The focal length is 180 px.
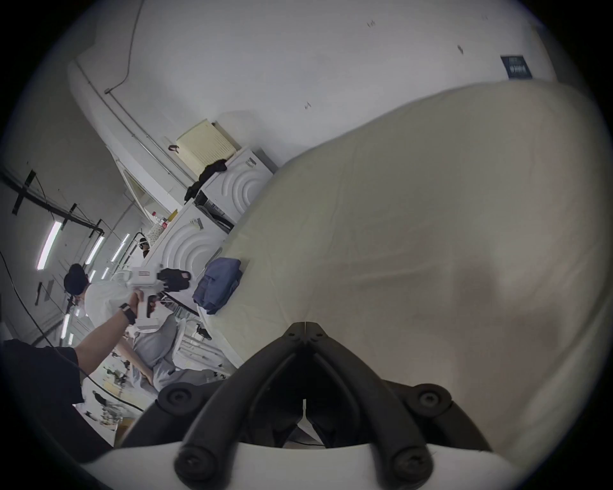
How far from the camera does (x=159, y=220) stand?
997 mm

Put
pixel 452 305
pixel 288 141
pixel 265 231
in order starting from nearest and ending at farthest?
1. pixel 452 305
2. pixel 265 231
3. pixel 288 141

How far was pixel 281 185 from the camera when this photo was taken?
927 mm

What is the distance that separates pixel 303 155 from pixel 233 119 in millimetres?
788

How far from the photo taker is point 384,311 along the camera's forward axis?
0.628ft

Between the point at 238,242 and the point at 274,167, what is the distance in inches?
41.81

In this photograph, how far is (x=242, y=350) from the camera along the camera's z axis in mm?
301

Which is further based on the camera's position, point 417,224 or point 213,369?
point 213,369

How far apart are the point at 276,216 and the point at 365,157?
365mm

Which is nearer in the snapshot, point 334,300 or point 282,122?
point 334,300

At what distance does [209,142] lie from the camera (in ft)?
4.158

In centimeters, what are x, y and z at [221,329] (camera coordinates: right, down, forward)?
(-22.0, 21.6, 40.4)

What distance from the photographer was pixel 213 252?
3.631 ft

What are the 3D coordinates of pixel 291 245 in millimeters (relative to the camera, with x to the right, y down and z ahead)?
(-35, 1, 436)

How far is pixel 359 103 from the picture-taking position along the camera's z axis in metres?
0.803

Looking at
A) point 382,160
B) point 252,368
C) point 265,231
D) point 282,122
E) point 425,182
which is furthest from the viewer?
point 282,122

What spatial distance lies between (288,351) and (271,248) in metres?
0.439

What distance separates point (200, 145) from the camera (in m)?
1.220

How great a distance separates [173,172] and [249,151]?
3.506 ft

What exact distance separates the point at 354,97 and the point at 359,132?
30.7cm

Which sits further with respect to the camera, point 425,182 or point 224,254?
point 224,254

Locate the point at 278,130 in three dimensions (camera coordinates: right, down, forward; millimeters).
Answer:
(-217, -886, 1210)

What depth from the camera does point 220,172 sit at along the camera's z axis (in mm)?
1152
